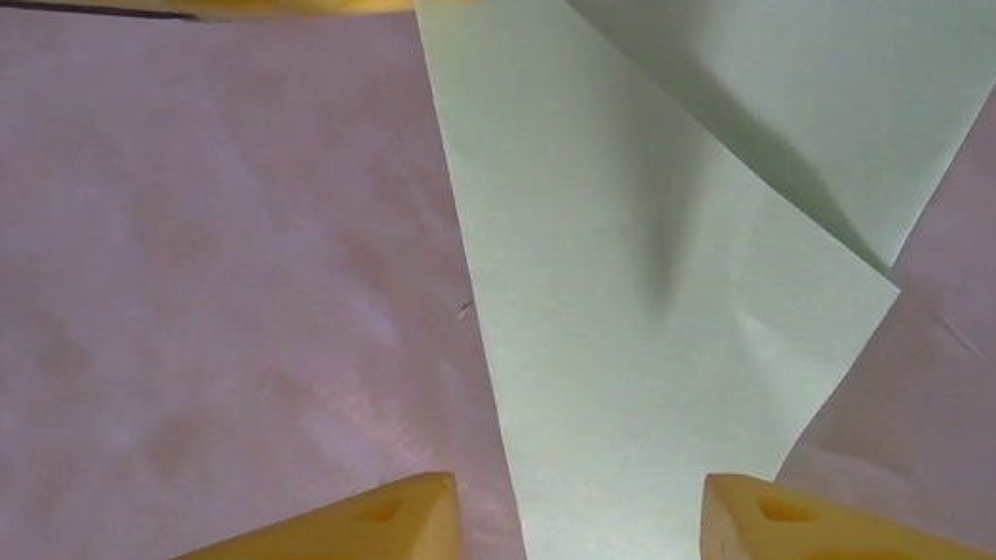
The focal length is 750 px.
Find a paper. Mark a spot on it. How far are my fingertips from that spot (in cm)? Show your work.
Where the fingertips would meet: at (582, 512), depth ~ 9.3 cm
Paper: at (673, 320), depth ~ 13.2 cm
Forward = object depth - fingertip depth = 13.2 - 9.3 = 3.9 cm
Right of the fingertips ~ 1.6 cm
Down from the fingertips ~ -1.9 cm
Distance = sqrt(forward**2 + right**2 + down**2) = sqrt(3.9**2 + 1.6**2 + (-1.9)**2) = 4.6 cm
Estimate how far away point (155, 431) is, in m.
0.157
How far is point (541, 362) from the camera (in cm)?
13.8
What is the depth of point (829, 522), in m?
0.075
